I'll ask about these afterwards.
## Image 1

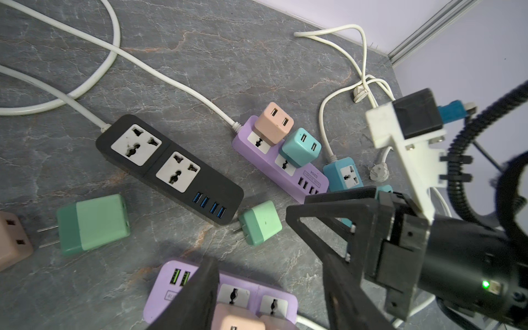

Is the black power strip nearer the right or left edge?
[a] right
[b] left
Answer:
b
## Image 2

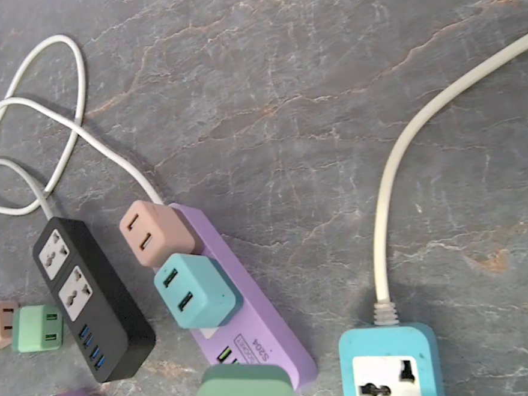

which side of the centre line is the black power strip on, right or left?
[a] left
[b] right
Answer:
a
